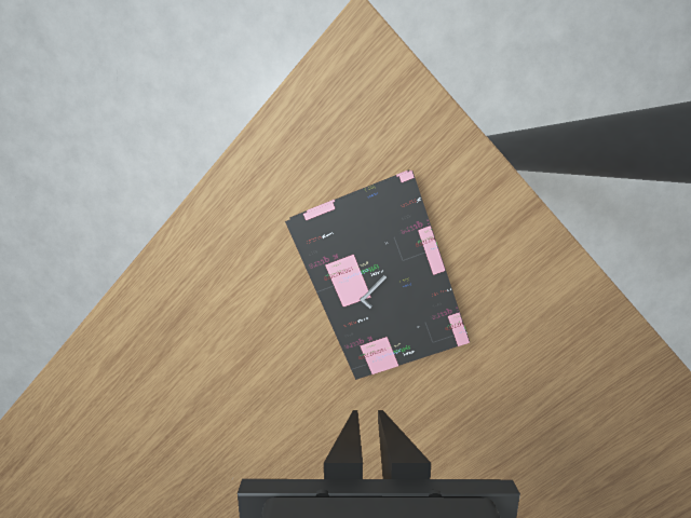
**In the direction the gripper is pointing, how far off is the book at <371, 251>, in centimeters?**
~19.4 cm

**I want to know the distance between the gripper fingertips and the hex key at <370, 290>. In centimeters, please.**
~19.3 cm

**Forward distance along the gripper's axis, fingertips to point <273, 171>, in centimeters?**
~21.7 cm

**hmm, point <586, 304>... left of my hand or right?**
right

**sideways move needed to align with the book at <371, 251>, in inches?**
0.6 in right

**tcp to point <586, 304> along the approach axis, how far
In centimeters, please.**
~21.5 cm

